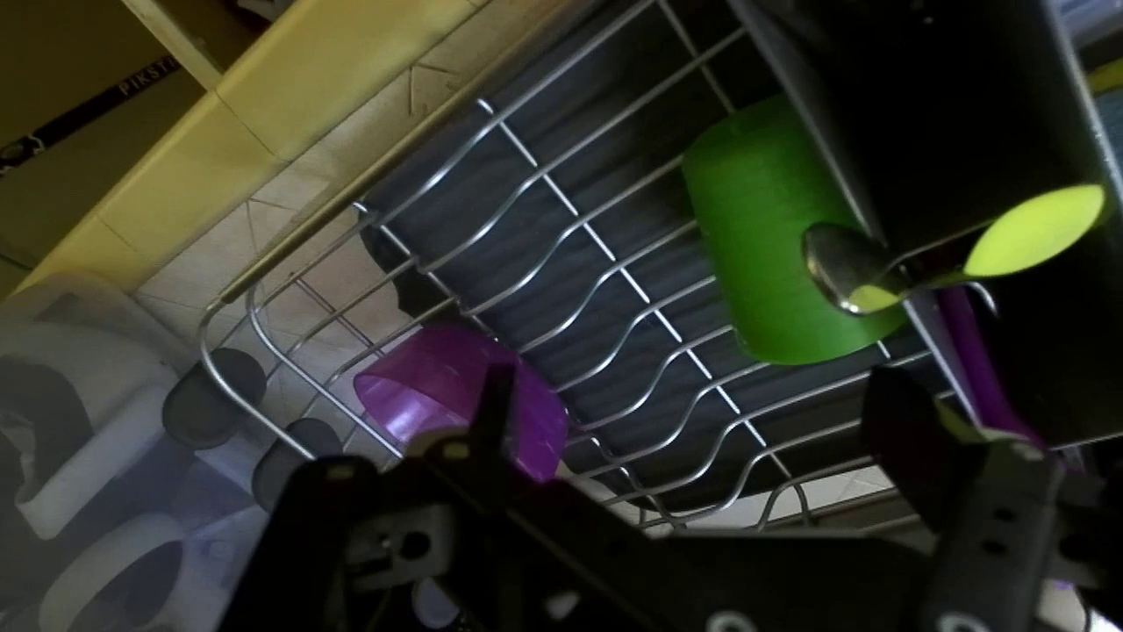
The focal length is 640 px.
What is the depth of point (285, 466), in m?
0.365
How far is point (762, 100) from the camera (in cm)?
24.6
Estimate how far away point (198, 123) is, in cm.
37.9
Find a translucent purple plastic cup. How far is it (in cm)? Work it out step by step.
Position in the image: (443, 376)
Edges: (363, 369), (568, 419)
Size in the image = √((568 - 363)² + (419 - 369)²) = 211 px
Physical size ≈ 10.6 cm
Depth = focal length × physical size / size in the image = 640 × 10.6 / 211 = 32.2 cm
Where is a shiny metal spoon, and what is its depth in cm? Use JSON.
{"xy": [833, 254], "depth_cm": 14.5}
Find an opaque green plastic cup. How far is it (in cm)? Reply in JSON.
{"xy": [771, 237], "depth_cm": 22.9}
